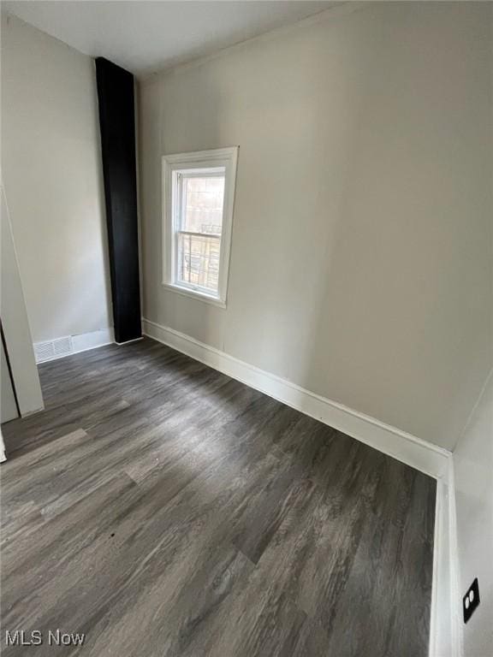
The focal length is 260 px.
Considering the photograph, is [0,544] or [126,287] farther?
[126,287]

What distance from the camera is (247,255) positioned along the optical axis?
2.33 meters

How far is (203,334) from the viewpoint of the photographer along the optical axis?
2.88 meters

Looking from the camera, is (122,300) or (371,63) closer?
(371,63)

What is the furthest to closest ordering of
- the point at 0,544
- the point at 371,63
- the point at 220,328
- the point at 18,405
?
1. the point at 220,328
2. the point at 18,405
3. the point at 371,63
4. the point at 0,544

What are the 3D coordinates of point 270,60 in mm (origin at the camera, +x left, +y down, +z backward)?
(-174, -1911, -1885)

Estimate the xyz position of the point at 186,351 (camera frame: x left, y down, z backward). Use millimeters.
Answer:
(702, 264, -3080)

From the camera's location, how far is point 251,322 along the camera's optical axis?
96.9 inches

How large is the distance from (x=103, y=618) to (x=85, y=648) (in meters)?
0.08

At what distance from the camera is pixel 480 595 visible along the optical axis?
2.92ft

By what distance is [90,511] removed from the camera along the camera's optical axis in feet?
4.46

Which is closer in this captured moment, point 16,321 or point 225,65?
point 16,321

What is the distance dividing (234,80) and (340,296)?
1.88 metres

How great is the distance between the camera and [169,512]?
139 cm

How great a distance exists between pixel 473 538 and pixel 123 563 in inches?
58.2

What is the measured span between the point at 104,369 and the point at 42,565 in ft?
5.56

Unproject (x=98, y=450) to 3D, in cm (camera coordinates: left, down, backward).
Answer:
(96, 79, -171)

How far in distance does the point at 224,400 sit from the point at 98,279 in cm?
197

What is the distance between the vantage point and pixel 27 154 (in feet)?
7.27

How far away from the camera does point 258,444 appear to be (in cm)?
190

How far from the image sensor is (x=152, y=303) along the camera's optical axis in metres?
3.31

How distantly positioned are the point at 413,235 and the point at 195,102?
7.12 feet

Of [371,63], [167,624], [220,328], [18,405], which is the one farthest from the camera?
[220,328]
